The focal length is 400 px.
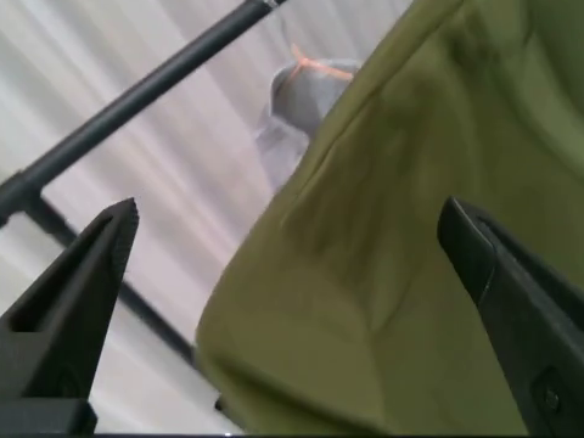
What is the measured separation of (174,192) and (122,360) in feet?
1.698

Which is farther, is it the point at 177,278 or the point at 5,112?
the point at 177,278

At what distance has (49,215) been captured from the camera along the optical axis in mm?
366

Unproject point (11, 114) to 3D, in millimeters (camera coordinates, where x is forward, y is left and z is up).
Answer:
(818, 630, 235)

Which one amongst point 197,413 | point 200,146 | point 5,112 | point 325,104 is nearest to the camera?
point 325,104

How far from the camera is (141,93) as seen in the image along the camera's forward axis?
395mm

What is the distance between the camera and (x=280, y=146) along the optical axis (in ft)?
1.757

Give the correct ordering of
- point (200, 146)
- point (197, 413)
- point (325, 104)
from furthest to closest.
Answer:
point (197, 413)
point (200, 146)
point (325, 104)

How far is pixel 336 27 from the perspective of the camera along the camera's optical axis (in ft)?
3.682

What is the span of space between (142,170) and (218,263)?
0.346 metres

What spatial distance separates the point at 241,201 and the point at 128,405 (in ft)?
2.310

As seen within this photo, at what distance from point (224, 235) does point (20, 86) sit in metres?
0.620

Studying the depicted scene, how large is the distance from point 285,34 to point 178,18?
290 mm

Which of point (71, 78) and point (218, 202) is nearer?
point (71, 78)

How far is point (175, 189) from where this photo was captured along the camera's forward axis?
1027mm

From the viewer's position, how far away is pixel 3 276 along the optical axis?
2.927 ft

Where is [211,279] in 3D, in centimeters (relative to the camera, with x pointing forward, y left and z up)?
(114.2, 24.1, -18.0)

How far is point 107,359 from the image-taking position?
3.474 feet

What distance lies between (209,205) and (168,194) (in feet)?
0.394

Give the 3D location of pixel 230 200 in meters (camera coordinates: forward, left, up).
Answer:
(1.108, 0.177, 0.053)

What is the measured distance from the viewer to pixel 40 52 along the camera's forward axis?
2.679ft

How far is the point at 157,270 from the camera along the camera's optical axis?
1063 millimetres

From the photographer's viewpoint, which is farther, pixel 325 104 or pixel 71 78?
pixel 71 78
